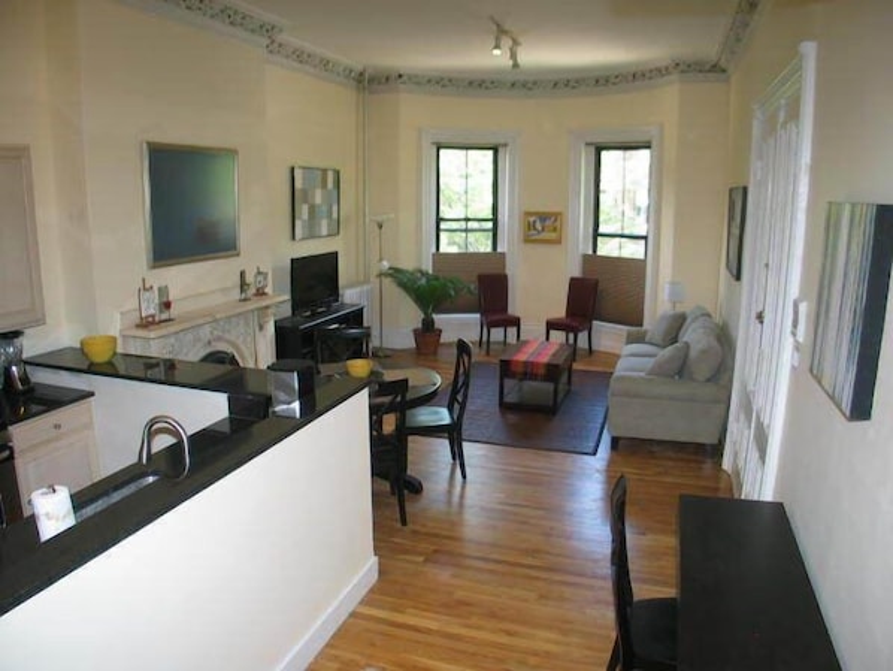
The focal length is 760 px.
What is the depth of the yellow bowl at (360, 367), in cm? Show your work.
Edge pixels: (345, 366), (372, 366)
Real size ≈ 17.1 cm
Apparent size = 372 - 345 = 27 px
Depth = focal length × real size / apparent size = 760 × 17.1 / 27 = 481.3 cm
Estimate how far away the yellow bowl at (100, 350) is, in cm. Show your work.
Edge pixels: (79, 345), (117, 345)
Real size ≈ 22.0 cm
Apparent size = 117 - 79 = 38 px
Depth = focal length × real size / apparent size = 760 × 22.0 / 38 = 440.0 cm
